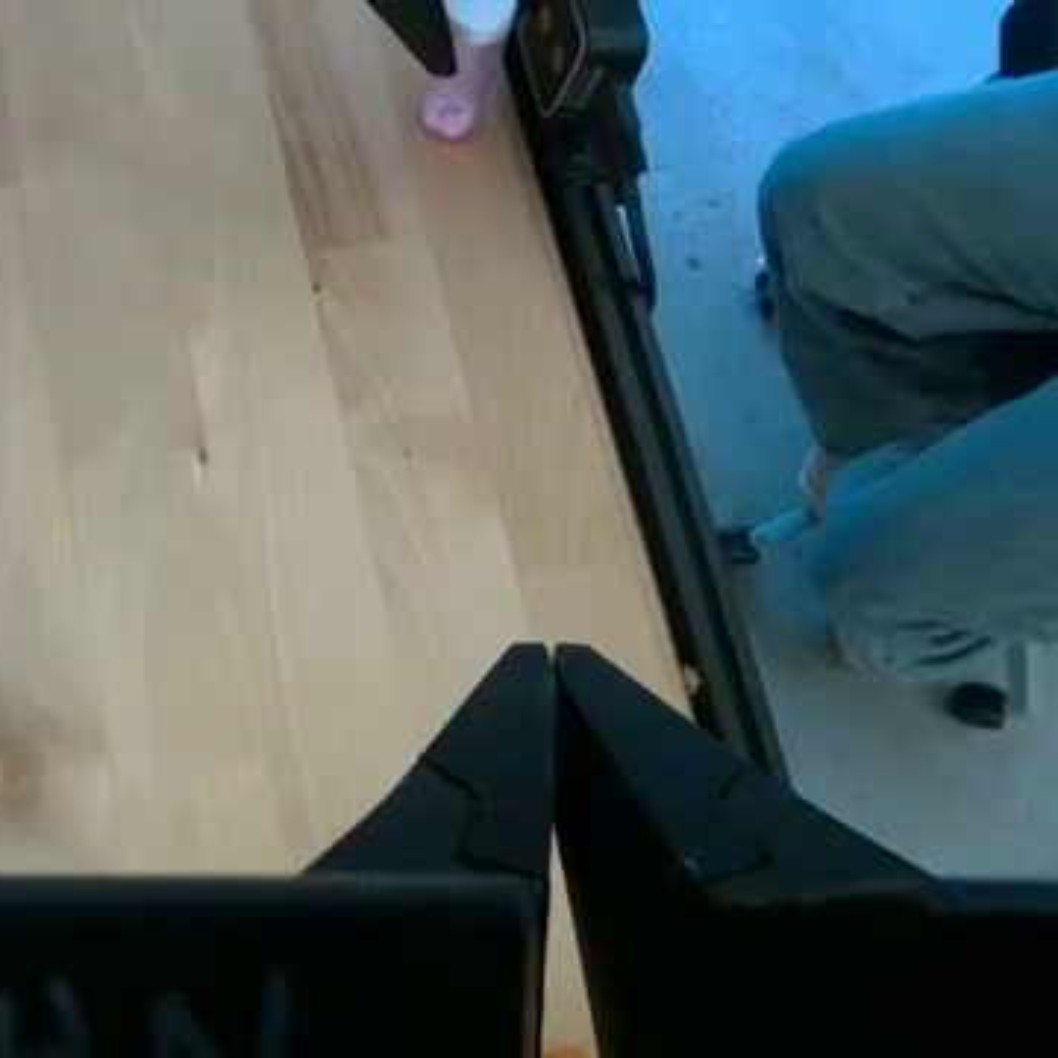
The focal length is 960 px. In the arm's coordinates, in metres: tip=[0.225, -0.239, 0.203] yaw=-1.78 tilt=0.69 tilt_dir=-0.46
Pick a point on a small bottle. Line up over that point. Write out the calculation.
Small bottle: at (454, 104)
Spot straight below the gripper: (361, 800)
Gap right in the image ≈ 0.026 m
Gap up in the image ≈ 0.255 m
Image right, in the arm's axes = (cos(yaw), sin(yaw)) = (cos(-1.78), sin(-1.78)) = (-0.208, -0.978)
Image up, in the arm's axes = (-sin(yaw), cos(yaw)) = (0.978, -0.208)
Move = gap right × image right + gap up × image up = 0.026 × (-0.208, -0.978) + 0.255 × (0.978, -0.208) = (0.244, -0.078) m
New position = tip + move = (0.225, -0.239) + (0.244, -0.078) = (0.469, -0.317) m
Length of the move = √(0.244² + (-0.078)²) = 0.256 m
Lined up to begin with (within 0.02 m)? 0.256 ≥ 0.02, so no
